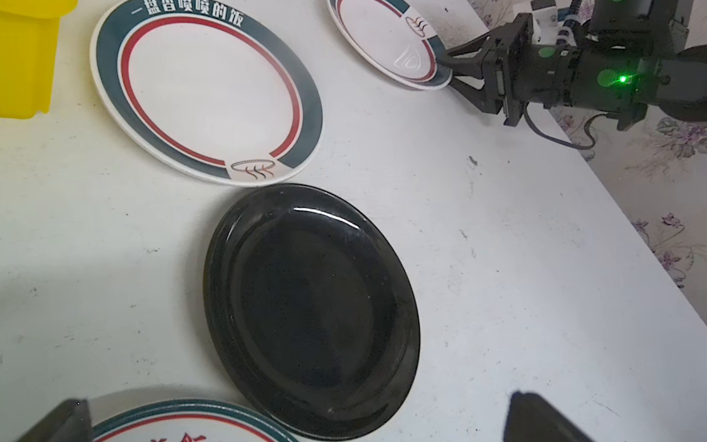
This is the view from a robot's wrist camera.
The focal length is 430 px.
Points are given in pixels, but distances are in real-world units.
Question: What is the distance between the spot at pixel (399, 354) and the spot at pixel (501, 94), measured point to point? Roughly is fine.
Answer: 13 in

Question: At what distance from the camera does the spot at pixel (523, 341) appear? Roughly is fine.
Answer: 15 in

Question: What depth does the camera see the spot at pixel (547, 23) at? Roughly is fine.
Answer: 18 in

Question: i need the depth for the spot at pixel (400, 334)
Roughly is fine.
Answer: 11 in

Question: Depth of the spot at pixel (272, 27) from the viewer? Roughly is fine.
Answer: 16 in

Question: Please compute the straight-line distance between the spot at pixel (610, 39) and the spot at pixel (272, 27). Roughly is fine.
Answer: 13 in

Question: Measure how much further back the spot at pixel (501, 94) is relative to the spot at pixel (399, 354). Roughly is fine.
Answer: 8 in

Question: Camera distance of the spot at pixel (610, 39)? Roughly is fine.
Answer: 16 in

